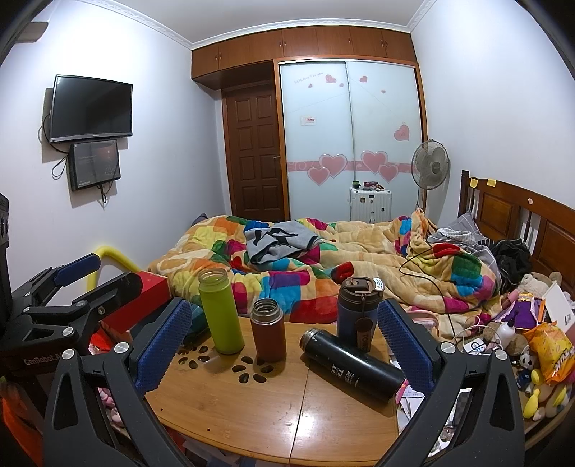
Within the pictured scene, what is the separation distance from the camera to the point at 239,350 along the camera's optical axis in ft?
1.37

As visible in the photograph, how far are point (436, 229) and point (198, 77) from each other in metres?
2.80

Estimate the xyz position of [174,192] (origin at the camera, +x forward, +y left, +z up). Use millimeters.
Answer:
(1984, 1077, 459)

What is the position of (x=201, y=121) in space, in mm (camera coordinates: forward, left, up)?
(2353, 1015, 1449)

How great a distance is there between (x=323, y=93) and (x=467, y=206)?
1.71m

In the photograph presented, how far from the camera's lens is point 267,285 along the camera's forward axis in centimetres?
73.8

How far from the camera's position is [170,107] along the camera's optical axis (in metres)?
1.73

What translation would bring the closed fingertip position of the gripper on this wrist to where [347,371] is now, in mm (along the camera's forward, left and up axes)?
(179, -105, -184)

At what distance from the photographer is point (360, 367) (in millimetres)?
300

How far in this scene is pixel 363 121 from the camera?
1.93m

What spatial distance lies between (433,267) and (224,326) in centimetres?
76.8

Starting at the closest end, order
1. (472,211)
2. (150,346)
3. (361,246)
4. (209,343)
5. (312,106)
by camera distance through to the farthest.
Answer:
(150,346)
(209,343)
(361,246)
(472,211)
(312,106)

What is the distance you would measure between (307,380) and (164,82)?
2470 millimetres

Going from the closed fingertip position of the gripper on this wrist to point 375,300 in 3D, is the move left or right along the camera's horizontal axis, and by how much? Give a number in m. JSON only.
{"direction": "right", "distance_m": 0.156}

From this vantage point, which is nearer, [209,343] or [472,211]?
[209,343]

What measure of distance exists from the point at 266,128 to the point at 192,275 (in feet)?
8.17

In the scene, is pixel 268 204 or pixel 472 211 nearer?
pixel 472 211

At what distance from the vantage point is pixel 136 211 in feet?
4.88

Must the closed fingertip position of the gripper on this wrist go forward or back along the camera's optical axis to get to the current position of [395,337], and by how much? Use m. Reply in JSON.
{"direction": "back", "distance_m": 0.034}

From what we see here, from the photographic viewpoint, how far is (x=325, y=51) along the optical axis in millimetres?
1659

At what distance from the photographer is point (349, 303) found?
0.35 metres

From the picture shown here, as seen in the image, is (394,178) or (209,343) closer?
(209,343)

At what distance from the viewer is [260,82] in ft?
8.00

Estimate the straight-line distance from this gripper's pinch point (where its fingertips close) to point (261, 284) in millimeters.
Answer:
630

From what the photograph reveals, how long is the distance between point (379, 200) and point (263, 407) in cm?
180.1

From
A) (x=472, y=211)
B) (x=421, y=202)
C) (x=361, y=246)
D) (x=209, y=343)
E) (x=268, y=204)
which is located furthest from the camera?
(x=268, y=204)

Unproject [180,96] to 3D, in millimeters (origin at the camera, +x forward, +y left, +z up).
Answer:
(1849, 1105, 1525)
